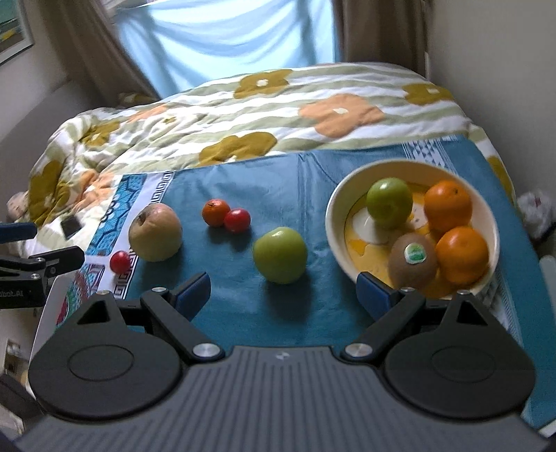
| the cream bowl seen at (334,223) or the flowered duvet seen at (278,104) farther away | flowered duvet |
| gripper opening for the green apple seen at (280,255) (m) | 0.05 |
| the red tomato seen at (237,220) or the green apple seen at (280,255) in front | green apple |
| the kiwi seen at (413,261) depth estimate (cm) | 20 |
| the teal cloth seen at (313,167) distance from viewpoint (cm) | 37 |
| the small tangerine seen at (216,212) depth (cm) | 31 |
